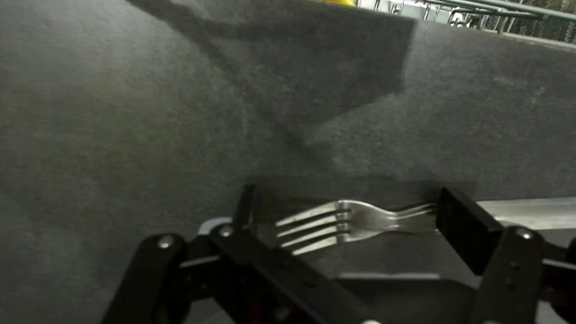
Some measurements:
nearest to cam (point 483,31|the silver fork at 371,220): point 483,31
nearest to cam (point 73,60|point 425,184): point 73,60
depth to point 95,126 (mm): 152
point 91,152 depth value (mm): 158
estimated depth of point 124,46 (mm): 138
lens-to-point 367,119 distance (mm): 150
